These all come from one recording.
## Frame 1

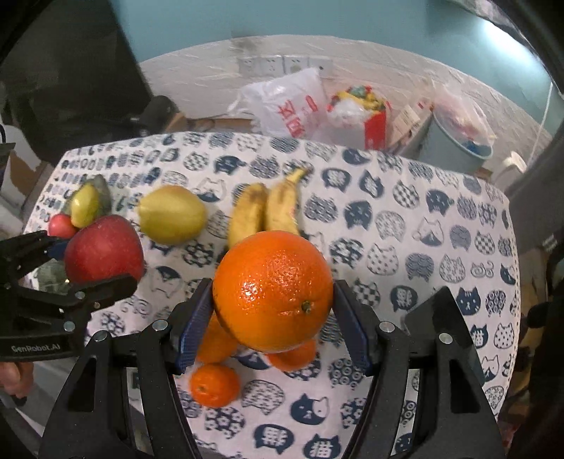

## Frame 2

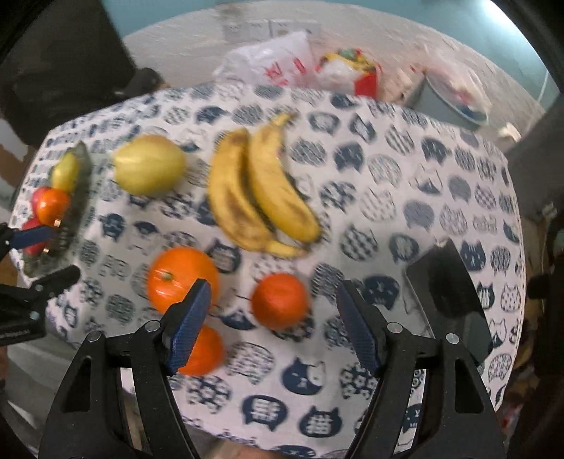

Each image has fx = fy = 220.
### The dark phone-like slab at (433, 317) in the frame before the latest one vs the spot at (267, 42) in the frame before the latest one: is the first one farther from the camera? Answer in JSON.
{"answer": false}

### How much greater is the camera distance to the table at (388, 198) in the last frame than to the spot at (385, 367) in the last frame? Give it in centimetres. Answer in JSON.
{"answer_cm": 15.4}

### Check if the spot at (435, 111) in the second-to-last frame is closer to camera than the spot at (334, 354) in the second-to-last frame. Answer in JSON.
{"answer": false}

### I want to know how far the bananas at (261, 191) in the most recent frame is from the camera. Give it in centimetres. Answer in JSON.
{"answer_cm": 19.7}

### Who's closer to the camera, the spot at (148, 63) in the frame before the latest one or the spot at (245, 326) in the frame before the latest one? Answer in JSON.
{"answer": "spot at (245, 326) in the frame before the latest one"}

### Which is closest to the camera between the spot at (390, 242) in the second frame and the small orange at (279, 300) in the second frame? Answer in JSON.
{"answer": "small orange at (279, 300) in the second frame"}

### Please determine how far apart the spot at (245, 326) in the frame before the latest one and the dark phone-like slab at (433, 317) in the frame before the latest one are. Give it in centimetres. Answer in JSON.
{"answer_cm": 21.8}

